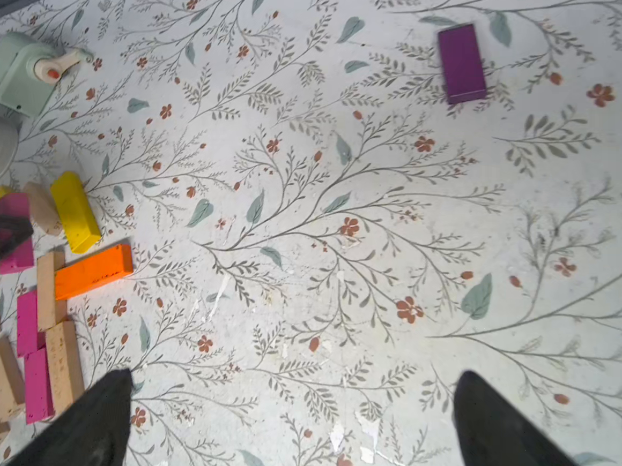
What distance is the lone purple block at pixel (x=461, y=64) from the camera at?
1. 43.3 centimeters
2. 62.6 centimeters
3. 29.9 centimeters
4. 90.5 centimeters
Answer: 3. 29.9 centimeters
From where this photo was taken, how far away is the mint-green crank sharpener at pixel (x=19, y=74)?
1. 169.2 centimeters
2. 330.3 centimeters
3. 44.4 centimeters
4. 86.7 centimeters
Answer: 3. 44.4 centimeters
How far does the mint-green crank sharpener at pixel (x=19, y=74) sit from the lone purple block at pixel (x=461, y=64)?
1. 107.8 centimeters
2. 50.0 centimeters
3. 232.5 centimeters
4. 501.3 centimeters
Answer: 2. 50.0 centimeters
